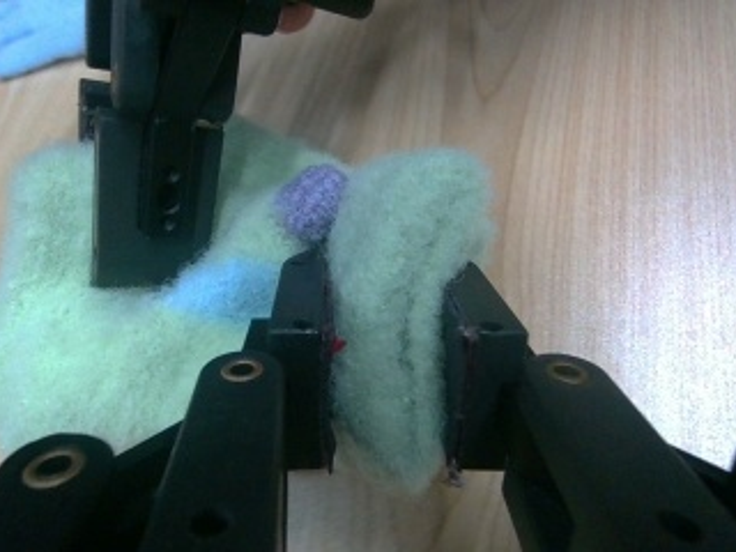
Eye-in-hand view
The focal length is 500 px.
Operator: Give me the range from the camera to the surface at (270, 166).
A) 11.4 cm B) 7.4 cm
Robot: A)
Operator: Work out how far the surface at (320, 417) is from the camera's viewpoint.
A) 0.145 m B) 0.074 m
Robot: B)
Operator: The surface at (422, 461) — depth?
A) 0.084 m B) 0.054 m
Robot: A)
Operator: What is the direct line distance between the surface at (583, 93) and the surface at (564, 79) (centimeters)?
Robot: 0.8 cm
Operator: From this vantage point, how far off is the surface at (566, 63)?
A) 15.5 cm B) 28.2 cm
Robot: A)
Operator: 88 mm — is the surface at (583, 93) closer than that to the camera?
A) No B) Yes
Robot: A)
